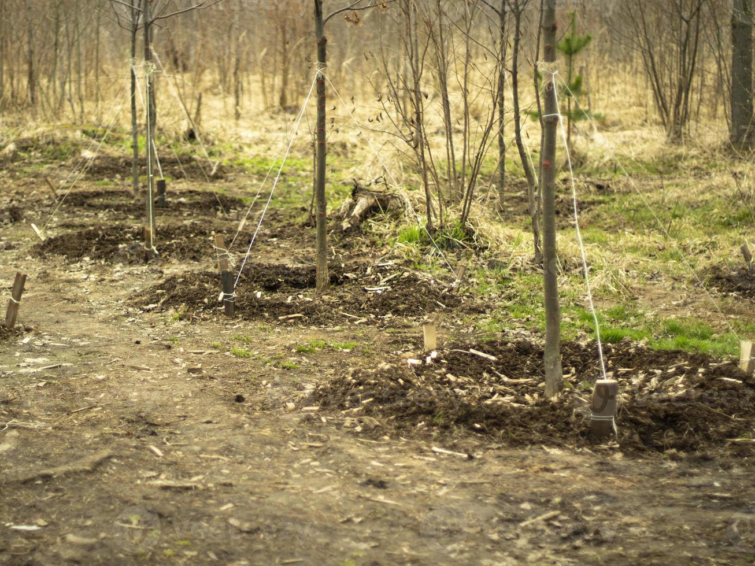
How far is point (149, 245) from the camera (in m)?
8.164
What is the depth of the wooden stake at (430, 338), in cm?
522.3
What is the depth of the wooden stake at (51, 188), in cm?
1078.9
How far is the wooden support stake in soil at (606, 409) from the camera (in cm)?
394.1
